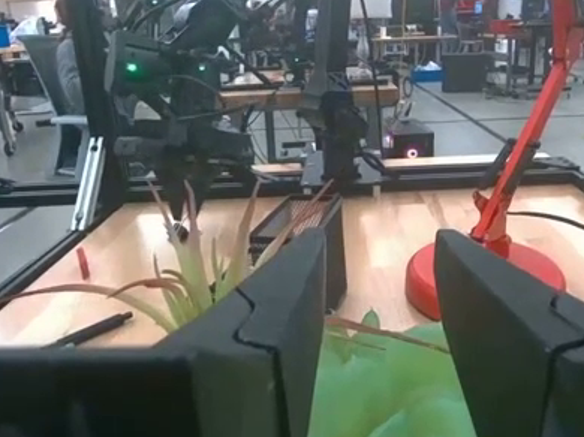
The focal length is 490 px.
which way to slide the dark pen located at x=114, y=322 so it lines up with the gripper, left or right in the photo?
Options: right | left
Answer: right
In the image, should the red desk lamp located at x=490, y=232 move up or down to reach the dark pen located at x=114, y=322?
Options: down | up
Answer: down
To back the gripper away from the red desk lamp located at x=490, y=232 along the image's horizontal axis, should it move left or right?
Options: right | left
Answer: left
